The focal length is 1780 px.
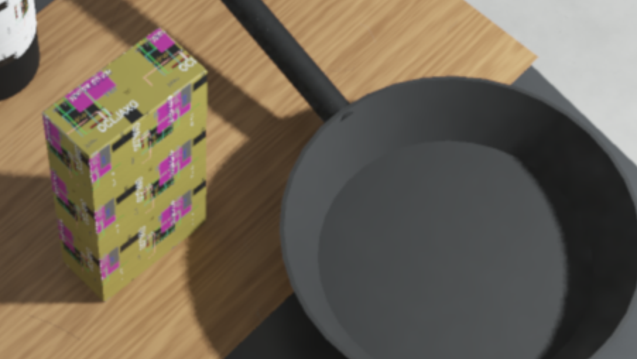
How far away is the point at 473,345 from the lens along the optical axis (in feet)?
3.79

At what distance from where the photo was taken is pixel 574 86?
2.04m

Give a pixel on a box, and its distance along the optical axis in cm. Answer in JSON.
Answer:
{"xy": [129, 163], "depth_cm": 104.3}

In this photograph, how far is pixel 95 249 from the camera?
1.10 meters

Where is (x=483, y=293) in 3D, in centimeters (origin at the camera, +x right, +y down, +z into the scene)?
(11.0, 7.5, 117.5)

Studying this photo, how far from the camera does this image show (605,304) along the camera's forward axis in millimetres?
1157

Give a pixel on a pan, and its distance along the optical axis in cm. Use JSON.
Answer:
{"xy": [447, 222], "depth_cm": 120.0}

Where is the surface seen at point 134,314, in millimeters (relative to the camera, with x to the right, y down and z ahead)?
(-119, 87, 1157)

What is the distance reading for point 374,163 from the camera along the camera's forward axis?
4.003ft

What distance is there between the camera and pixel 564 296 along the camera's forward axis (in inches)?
46.36

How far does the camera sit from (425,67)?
1.27 m

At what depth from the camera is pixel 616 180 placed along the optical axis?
118.3 cm
